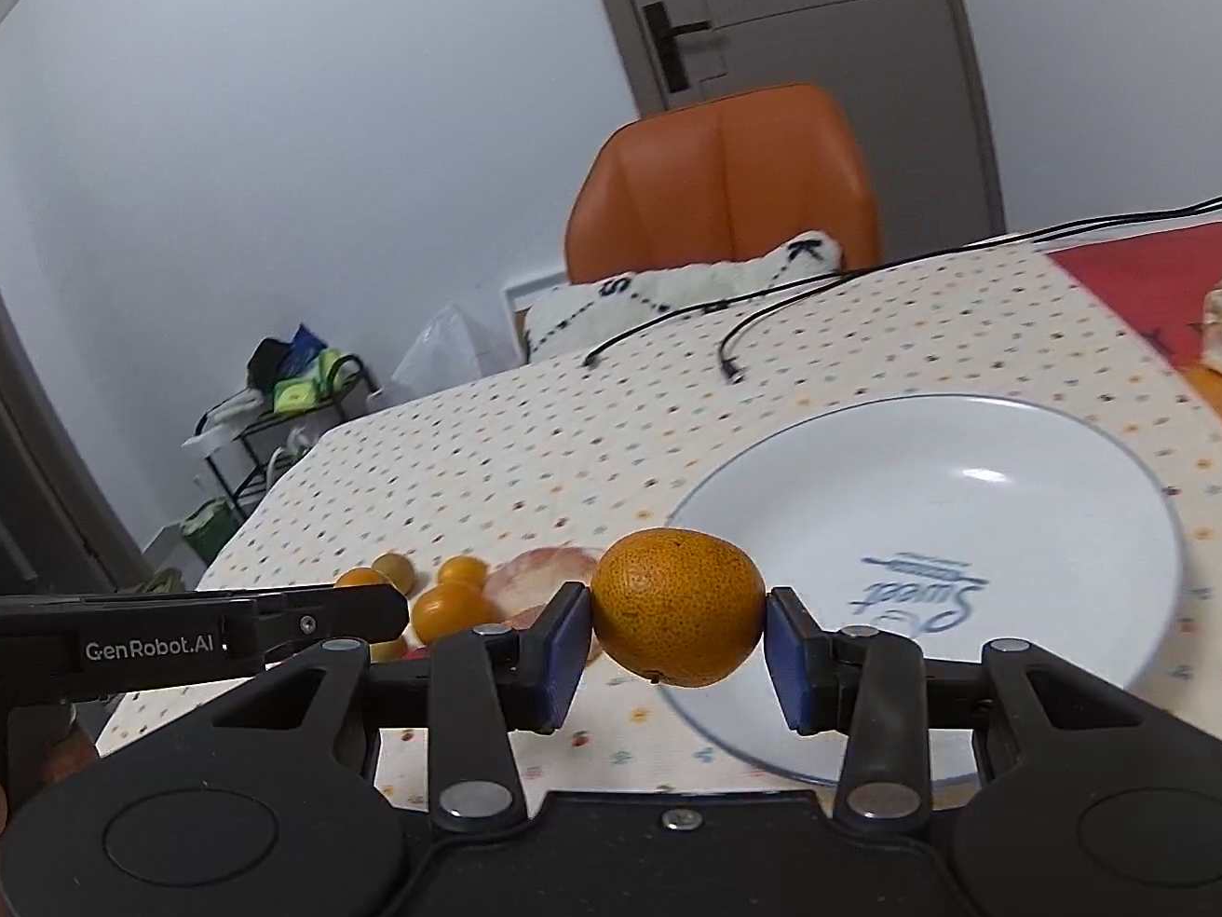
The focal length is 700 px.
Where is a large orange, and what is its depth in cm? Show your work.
Position in the image: (679, 601)
Edges: (666, 682), (687, 531)
Span in the image = √((687 − 666)² + (682 − 531)²) = 152 px
Real span ≈ 3.1 cm
Depth = focal length × real span ÷ span in the image = 700 × 3.1 ÷ 152 = 14.3 cm
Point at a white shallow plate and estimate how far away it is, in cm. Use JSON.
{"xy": [953, 522], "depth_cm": 28.8}
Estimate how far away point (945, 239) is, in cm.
174.3
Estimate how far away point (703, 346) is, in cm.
55.7
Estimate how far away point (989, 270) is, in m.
0.52
